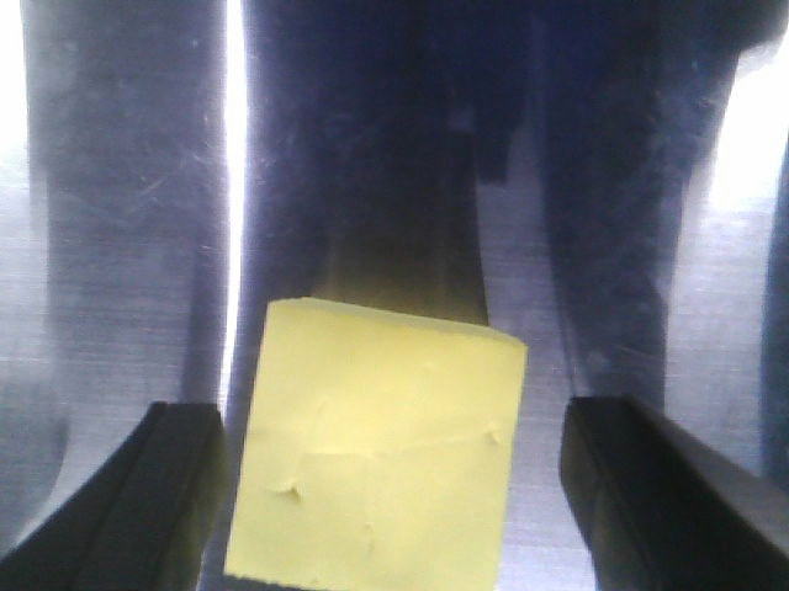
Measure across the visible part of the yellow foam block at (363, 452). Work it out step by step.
Physical size ≈ 5.9 cm
Edges: (247, 433), (508, 476)
Size in pixels = √((508 − 247)² + (476 − 433)²) = 265 px
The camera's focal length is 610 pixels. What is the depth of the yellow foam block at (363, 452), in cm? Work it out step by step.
Distance = focal length × physical size ÷ size in pixels = 610 × 5.9 ÷ 265 = 13.6 cm
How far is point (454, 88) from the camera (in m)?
0.179
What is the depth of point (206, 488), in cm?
9.7
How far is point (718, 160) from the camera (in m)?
0.179
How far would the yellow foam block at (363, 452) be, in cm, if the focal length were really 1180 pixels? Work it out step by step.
Distance = focal length × physical size ÷ size in pixels = 1180 × 5.9 ÷ 265 = 26.3 cm
